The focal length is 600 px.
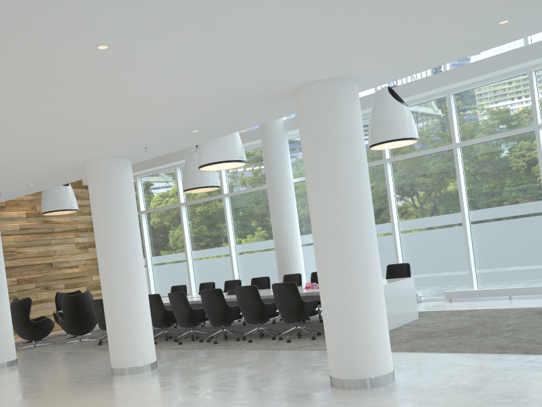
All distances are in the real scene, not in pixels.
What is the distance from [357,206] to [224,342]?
5146 mm

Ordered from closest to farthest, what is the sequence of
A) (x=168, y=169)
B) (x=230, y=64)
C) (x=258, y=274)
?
(x=230, y=64), (x=258, y=274), (x=168, y=169)

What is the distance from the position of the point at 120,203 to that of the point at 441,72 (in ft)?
23.6

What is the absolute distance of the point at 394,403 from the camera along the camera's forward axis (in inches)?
207

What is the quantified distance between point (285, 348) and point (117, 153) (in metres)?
3.74

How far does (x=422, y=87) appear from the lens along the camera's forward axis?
12621 mm

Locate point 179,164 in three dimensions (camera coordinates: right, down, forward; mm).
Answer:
(-2608, -1101, 17207)

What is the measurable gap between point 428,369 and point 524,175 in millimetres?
6733

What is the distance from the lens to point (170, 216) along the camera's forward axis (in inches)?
693

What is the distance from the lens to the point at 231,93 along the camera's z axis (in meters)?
6.19

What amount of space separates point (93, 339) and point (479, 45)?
1063 centimetres

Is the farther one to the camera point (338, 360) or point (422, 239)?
point (422, 239)

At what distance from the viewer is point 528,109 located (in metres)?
11.8

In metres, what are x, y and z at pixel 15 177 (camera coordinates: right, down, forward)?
(-3.93, -0.39, 9.21)

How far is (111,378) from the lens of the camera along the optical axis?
816 centimetres

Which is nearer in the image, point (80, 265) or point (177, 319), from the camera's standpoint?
point (177, 319)

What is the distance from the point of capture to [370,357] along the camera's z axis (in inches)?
234

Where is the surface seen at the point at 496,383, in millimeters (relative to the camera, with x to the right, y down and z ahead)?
(2088, 1662, 5522)

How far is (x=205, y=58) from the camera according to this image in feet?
16.5

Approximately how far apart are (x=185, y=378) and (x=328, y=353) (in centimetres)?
228

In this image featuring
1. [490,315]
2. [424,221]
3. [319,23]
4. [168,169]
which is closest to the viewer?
[319,23]

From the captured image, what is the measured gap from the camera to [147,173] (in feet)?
58.6

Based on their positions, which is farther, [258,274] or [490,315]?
[258,274]
